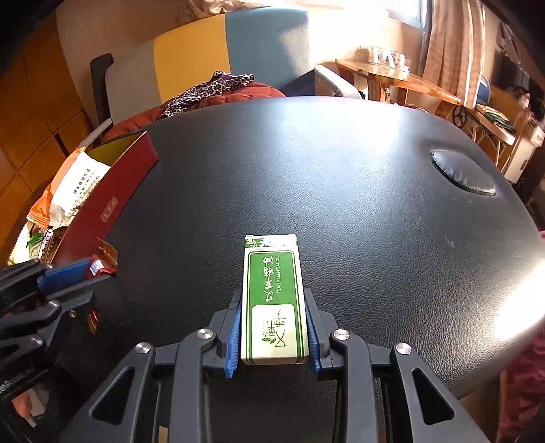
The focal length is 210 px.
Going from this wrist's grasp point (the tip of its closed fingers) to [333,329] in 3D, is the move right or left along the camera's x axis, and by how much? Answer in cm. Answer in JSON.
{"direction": "right", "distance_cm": 2.6}

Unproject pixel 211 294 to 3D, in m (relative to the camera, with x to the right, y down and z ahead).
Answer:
(-0.046, 0.043, 0.151)

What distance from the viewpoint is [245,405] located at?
10.3 centimetres

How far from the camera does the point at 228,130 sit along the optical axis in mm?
314

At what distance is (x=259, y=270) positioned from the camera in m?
0.108

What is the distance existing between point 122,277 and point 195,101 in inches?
25.64

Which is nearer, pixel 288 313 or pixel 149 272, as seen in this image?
pixel 288 313

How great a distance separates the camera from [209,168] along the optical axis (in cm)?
24.9

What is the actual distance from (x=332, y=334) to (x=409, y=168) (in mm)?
251

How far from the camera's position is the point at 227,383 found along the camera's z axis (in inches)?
4.43

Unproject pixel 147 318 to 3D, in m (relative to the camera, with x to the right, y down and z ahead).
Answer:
(-0.102, 0.065, 0.141)

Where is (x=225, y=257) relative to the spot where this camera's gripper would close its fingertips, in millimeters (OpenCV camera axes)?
(-40, -21, 41)

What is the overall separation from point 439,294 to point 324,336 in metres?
0.128

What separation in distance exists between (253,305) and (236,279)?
0.064 meters

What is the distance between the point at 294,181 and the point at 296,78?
2.762 ft

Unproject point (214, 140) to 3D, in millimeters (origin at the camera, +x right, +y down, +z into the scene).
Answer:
(-90, -155, 296)

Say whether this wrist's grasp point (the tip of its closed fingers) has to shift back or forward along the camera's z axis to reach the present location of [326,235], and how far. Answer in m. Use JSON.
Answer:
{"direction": "forward", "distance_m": 0.044}

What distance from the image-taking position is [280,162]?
241mm

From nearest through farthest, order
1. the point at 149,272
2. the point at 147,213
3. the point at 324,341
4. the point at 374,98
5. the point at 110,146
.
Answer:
1. the point at 324,341
2. the point at 149,272
3. the point at 147,213
4. the point at 110,146
5. the point at 374,98

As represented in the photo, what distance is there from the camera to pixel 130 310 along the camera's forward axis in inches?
5.71

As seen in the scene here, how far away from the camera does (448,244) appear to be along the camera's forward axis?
0.152 m

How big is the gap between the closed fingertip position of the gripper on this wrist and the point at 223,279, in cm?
4.9

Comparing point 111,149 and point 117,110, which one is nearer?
point 111,149

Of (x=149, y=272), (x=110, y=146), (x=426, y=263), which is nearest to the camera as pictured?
(x=426, y=263)

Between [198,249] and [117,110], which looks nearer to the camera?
[198,249]

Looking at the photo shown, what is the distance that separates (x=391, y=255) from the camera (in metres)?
0.155
